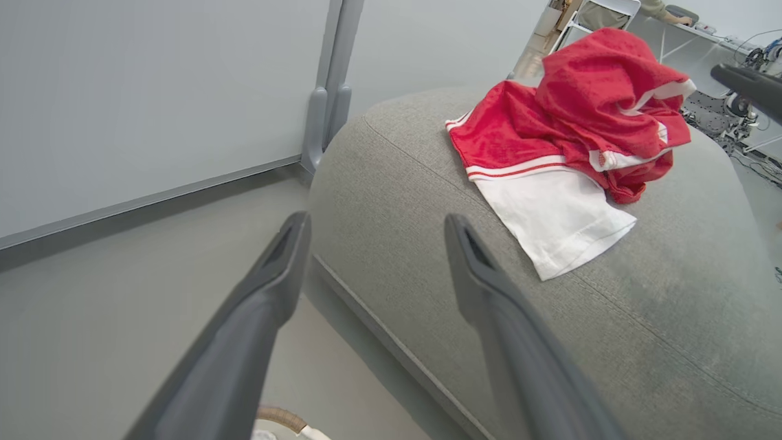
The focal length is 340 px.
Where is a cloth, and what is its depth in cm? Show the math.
Pixel: (570, 139)
Endpoints: (493, 209), (681, 73)
Size in pixels = sqrt((681 - 493)**2 + (209 - 73)**2) = 232 px
Physical size ~ 22.4 cm
Distance from the camera = focal length * physical size / size in pixels = 340 * 22.4 / 232 = 32.8 cm
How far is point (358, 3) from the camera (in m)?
0.634
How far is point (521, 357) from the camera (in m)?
0.063
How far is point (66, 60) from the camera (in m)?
0.371
